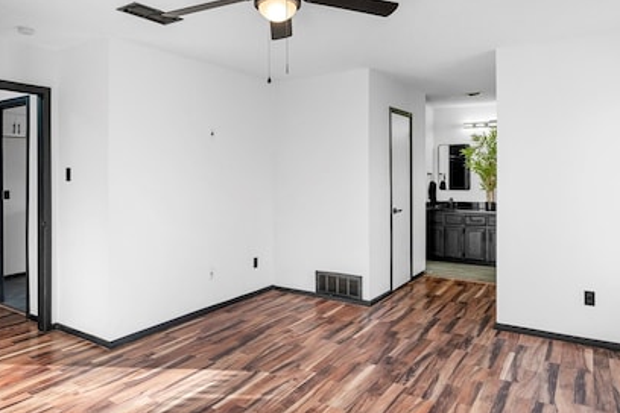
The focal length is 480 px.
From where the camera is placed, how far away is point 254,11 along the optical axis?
3.18 meters

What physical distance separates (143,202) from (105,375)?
4.66ft

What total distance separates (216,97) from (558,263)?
137 inches

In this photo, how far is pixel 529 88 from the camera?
4213 millimetres

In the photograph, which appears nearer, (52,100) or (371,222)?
(52,100)

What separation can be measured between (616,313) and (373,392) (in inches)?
86.4

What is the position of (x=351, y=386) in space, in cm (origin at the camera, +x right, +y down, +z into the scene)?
(26, 117, 329)

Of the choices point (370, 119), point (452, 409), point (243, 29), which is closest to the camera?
point (452, 409)

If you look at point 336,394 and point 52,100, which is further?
point 52,100

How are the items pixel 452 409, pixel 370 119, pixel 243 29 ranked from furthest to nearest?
pixel 370 119 > pixel 243 29 > pixel 452 409

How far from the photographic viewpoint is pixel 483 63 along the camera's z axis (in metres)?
4.80

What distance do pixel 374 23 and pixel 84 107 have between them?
2.49m

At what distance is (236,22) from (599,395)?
3457 mm

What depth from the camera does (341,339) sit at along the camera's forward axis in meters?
4.18

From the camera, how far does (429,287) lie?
6.03 meters

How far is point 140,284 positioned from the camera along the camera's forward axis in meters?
4.12

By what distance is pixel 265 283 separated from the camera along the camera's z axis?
18.7ft

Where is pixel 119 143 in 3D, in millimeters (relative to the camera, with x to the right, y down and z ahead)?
(-1580, -524, 3859)

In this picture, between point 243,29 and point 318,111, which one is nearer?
point 243,29

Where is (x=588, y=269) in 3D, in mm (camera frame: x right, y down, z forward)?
(2243, 494, 4097)

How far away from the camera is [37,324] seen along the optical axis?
4.43 metres

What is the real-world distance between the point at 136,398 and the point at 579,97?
4017 millimetres

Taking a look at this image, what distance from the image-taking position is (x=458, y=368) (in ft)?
11.9
